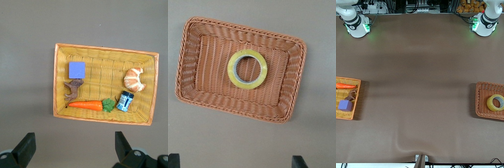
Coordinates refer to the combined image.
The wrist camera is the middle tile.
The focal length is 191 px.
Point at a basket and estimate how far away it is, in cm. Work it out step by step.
Pixel: (187, 72)
Edges: (179, 57), (299, 83)
Apparent span = √((299 - 179)² + (83 - 57)²) = 123 px
Actual span ≈ 34.8 cm
Depth = focal length × actual span / apparent span = 191 × 34.8 / 123 = 54.0 cm
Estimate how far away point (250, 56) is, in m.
0.58
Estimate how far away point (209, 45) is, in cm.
58.9
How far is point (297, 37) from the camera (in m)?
0.57
